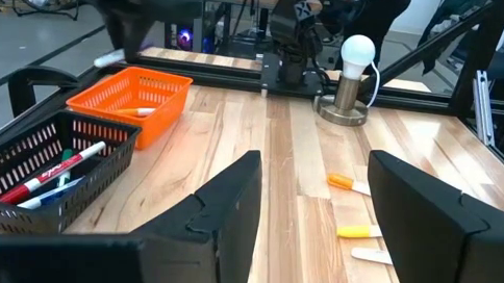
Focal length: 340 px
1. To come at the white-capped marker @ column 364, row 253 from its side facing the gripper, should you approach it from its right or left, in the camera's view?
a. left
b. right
a
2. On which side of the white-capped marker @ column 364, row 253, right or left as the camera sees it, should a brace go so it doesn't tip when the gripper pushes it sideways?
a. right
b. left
a
